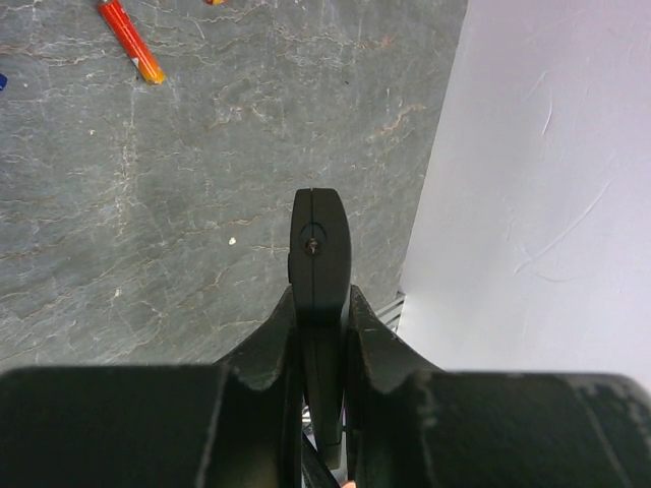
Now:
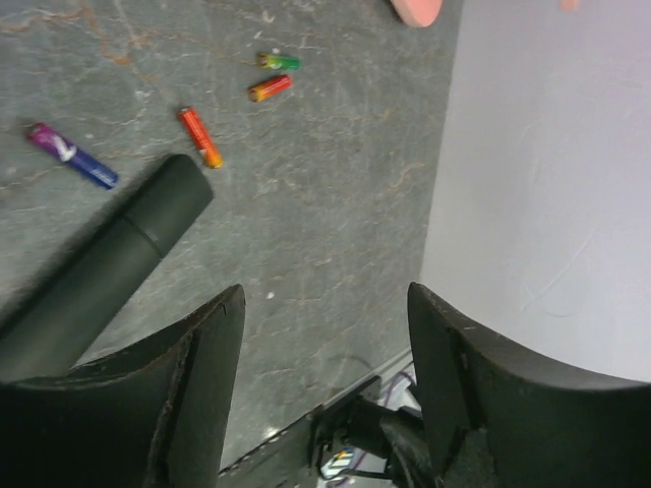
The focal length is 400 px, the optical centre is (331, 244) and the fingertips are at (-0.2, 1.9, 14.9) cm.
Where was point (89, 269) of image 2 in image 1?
out of view
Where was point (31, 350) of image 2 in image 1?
out of view
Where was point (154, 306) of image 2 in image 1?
[76, 248]
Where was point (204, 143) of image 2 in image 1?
[137, 50]
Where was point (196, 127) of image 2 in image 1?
[126, 27]
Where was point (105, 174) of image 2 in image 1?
out of view
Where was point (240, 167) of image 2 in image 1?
[192, 87]
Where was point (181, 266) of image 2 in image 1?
[113, 202]
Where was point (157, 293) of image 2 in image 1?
[80, 231]
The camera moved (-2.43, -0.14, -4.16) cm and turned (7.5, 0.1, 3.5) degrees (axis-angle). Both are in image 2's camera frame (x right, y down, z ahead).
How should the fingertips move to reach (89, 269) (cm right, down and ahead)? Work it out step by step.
Same point in image 1: out of view, so can't triangulate
Depth by eye ≈ 20.1 cm
Right of the camera = (x - centre x) * depth / focal length = (89 - 331) * 20.1 / 400 = -12.2 cm
Down from the camera = (y - centre y) * depth / focal length = (269 - 244) * 20.1 / 400 = 1.3 cm
From the fingertips = (right, down, depth) - fingertips = (-12.2, 1.3, 20.1) - (-0.2, 1.9, 14.9) = (-12.0, -0.6, 5.2) cm
Between the fingers? no
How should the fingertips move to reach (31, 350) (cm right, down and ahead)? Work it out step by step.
Same point in image 1: out of view, so can't triangulate
Depth by eye ≈ 18.4 cm
Right of the camera ≈ -14.0 cm
Down from the camera ≈ 4.9 cm
From the fingertips = (right, down, depth) - fingertips = (-14.0, 4.9, 18.4) - (-0.2, 1.9, 14.9) = (-13.8, 3.0, 3.5) cm
Between the fingers? no
